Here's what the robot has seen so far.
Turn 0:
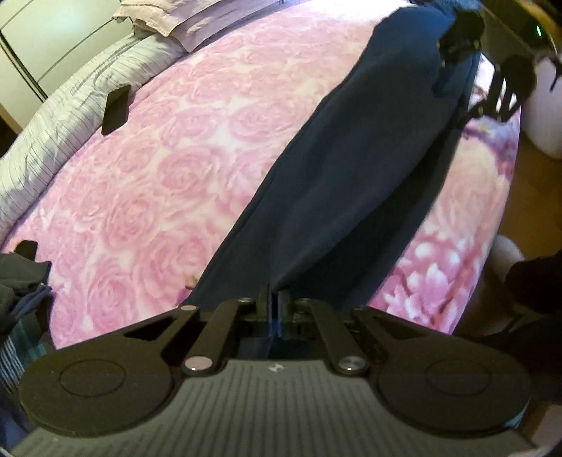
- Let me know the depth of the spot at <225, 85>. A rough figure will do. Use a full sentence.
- The spot at <225, 85> has a depth from the camera of 17 in.
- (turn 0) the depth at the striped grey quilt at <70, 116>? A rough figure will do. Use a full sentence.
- The camera sees the striped grey quilt at <70, 116> at a depth of 19 in.
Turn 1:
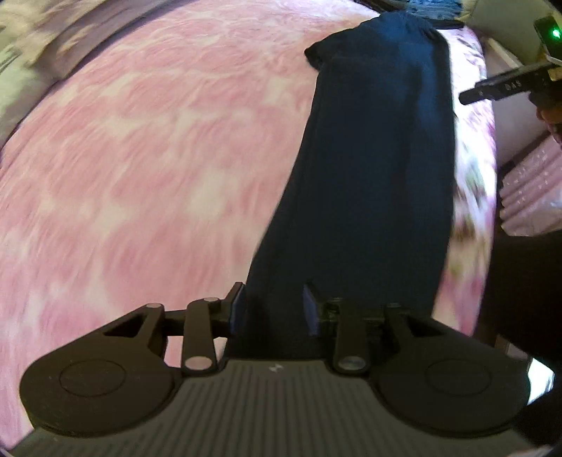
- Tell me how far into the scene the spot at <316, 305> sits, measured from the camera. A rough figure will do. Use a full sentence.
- From the viewpoint of this photo, the spot at <316, 305> is 4 in away.
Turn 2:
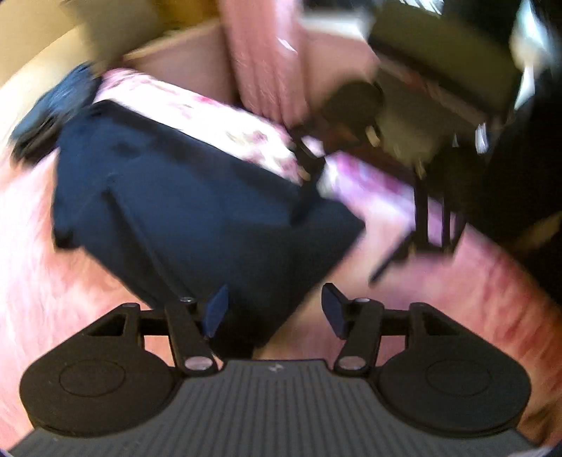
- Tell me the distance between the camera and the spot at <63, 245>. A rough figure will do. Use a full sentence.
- From the lens, the spot at <63, 245> is about 12 in away.
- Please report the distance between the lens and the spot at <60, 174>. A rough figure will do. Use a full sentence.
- The spot at <60, 174> is at a depth of 14 in.
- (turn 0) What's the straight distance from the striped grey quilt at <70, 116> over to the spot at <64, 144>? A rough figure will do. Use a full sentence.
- From the striped grey quilt at <70, 116> to the spot at <64, 144> it is 3 in.
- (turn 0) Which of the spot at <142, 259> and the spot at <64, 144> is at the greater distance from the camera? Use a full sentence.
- Given the spot at <142, 259> and the spot at <64, 144>, the farther one from the lens is the spot at <64, 144>.
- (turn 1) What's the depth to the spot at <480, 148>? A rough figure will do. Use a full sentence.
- Measured from the camera, the spot at <480, 148> is 12 in away.
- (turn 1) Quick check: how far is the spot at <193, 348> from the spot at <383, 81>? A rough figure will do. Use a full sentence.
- The segment joining the spot at <193, 348> and the spot at <383, 81> has a length of 14 in.
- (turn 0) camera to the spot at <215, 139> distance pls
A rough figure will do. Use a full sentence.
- The spot at <215, 139> appears at a camera distance of 14 in.
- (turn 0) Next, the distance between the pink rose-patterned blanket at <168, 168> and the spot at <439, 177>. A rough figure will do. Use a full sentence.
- The direct distance between the pink rose-patterned blanket at <168, 168> and the spot at <439, 177> works out to 14 in.
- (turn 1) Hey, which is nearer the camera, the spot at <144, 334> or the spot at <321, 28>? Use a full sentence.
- For the spot at <144, 334> versus the spot at <321, 28>, closer to the camera is the spot at <144, 334>.
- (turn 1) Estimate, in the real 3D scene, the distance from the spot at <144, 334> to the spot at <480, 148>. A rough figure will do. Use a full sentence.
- A straight line from the spot at <144, 334> to the spot at <480, 148> would be 18 in long.
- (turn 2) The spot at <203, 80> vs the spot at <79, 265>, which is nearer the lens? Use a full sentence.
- Between the spot at <79, 265> and the spot at <203, 80>, the nearer to the camera turns out to be the spot at <79, 265>.
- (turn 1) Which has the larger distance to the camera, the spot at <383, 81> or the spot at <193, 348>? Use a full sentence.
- Between the spot at <383, 81> and the spot at <193, 348>, the more distant from the lens is the spot at <383, 81>.
